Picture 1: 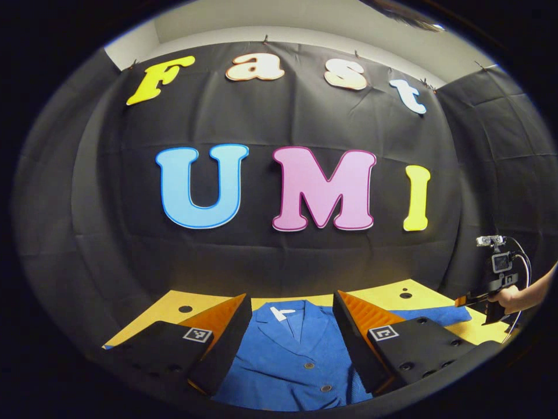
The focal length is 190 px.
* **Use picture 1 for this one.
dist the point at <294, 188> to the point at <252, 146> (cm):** 21
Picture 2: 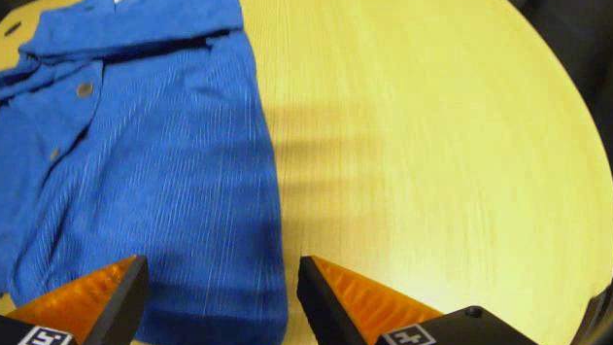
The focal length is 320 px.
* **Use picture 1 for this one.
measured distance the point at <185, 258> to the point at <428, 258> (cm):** 114
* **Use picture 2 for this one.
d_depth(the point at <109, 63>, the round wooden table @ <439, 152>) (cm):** 4
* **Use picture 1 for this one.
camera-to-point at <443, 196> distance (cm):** 67
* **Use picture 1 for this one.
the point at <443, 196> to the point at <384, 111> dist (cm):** 56
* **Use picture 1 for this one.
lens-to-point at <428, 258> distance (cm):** 71
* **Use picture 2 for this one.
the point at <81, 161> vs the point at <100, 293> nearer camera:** point at <100, 293>
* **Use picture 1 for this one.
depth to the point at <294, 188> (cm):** 59
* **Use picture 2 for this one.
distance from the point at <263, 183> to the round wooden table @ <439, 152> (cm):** 15
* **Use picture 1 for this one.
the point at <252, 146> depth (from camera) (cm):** 57
